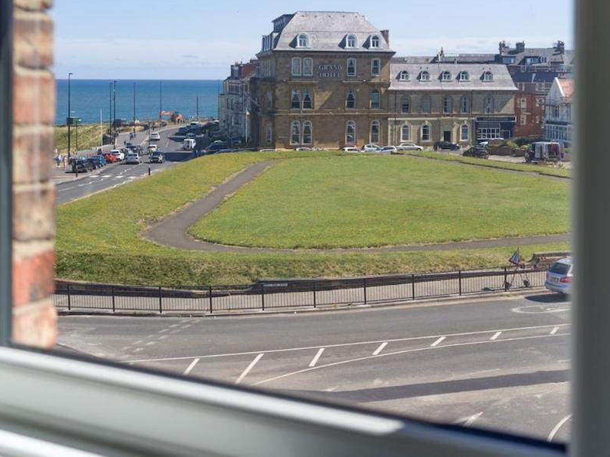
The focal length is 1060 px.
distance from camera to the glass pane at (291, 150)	1.73 metres
